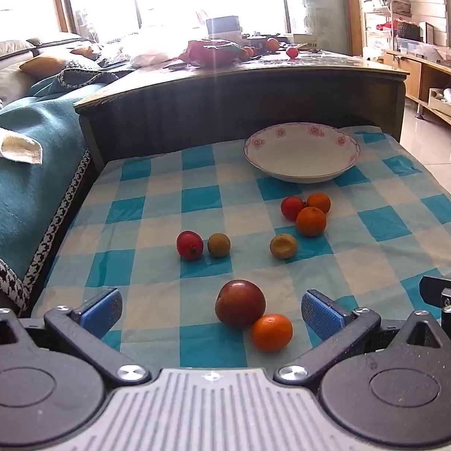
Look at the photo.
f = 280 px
Operator: From this vantage point, how far off is the teal throw at (12, 177), in cm? A rough figure will do. Answer in JSON.
Robot: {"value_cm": 27}
Operator: Could you tell me the width of the small red fruit at (189, 245), in cm? A rough figure will do. Answer in JSON.
Robot: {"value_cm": 3}
Operator: To grasp the yellowish fruit at (283, 246), what opening width is needed, in cm? A rough figure will do. Answer in JSON.
Robot: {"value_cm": 3}
Operator: depth of the large dark red fruit at (239, 303)
Use cm. A rough figure will do. Answer in JSON.
Robot: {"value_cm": 21}
